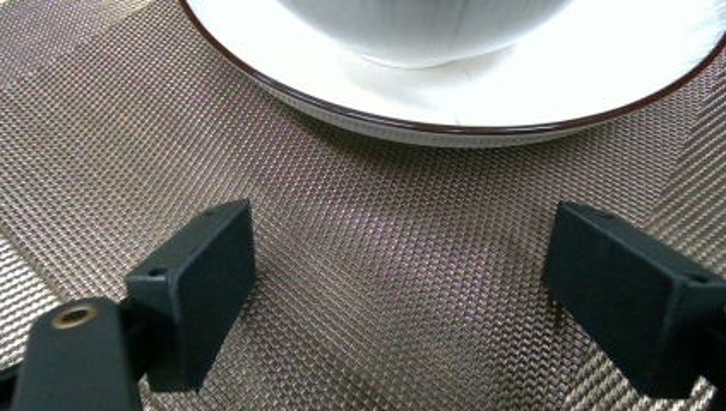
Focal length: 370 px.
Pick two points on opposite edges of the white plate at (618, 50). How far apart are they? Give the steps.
Actual span ≈ 11.4 cm
Edges: (245, 73), (697, 73)
Span in pixels = 697 - 245 = 452 px
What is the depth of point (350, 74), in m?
0.13
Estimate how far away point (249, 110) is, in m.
0.13
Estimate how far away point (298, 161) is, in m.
0.12
